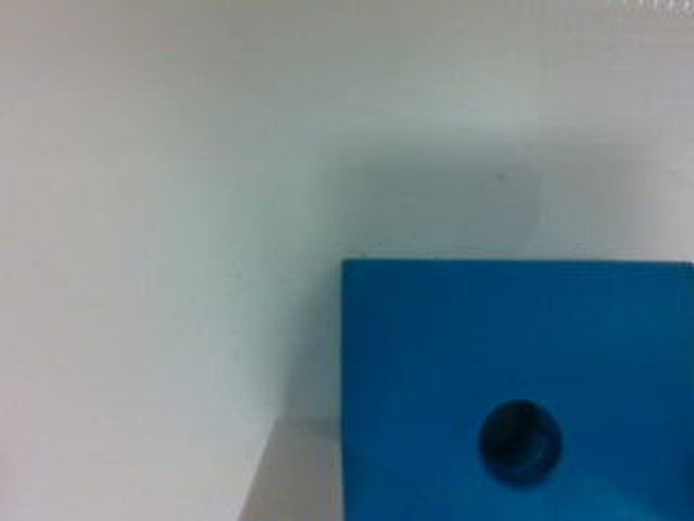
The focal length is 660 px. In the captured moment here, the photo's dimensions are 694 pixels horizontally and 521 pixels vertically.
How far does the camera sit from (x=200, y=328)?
153 mm

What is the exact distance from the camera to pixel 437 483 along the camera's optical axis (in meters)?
0.129

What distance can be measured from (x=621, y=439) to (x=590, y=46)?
9.0cm

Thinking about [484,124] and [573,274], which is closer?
[573,274]

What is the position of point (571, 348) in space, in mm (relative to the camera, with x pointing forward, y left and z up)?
(131, -44, -17)

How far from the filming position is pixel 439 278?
12.9 cm

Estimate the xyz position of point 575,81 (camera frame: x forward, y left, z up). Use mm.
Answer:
(159, -54, 42)

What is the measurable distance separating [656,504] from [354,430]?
61 millimetres

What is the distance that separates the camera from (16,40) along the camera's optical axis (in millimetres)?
150

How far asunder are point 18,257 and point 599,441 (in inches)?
5.10

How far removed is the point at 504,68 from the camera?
158 mm

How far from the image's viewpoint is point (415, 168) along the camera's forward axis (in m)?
0.157

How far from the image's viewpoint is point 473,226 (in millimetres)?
158

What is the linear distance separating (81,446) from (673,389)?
12.7 centimetres

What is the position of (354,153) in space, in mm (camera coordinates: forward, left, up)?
(155, -1, 25)

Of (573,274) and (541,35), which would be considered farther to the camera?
(541,35)

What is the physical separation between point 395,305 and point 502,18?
0.076 meters

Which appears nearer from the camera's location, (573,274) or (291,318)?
(573,274)

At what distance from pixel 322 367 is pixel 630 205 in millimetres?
83

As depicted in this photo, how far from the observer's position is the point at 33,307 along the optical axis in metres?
0.151

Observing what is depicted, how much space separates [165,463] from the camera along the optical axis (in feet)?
0.502
